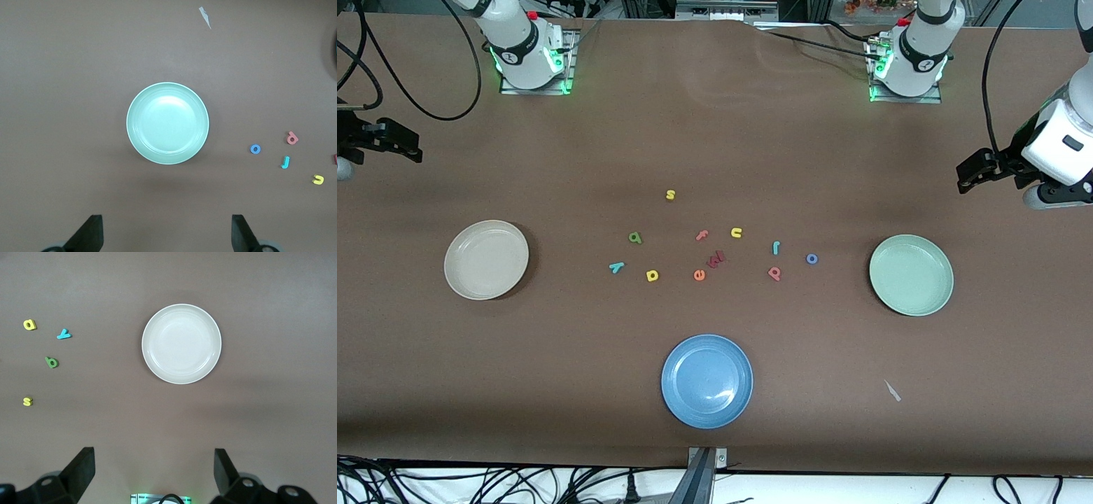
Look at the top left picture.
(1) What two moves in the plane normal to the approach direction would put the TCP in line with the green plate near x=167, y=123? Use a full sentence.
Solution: You point straight at the green plate near x=167, y=123 after moving 1.0 inches to the left and 2.5 inches up.
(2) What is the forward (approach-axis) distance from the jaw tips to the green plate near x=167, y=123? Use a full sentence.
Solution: The gripper's remaining advance to be level with the green plate near x=167, y=123 is 15.1 inches.
